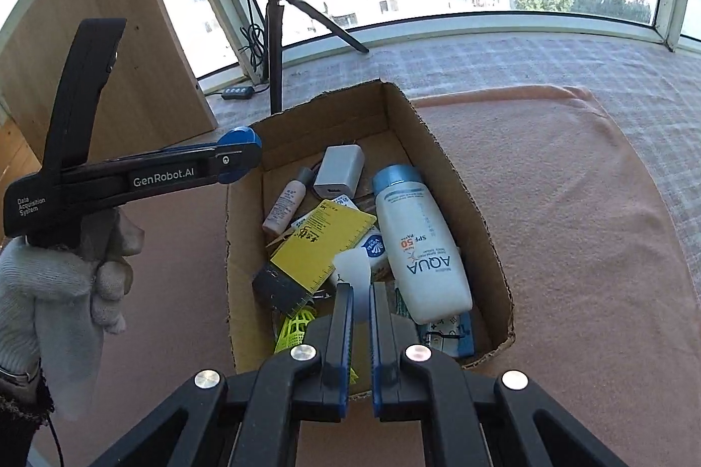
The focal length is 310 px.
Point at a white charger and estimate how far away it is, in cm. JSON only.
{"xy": [340, 170], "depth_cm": 26.5}
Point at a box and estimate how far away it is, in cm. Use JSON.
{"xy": [371, 115], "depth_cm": 30.9}
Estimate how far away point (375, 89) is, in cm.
28.7
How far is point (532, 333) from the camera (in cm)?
18.5
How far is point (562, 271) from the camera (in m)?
0.202
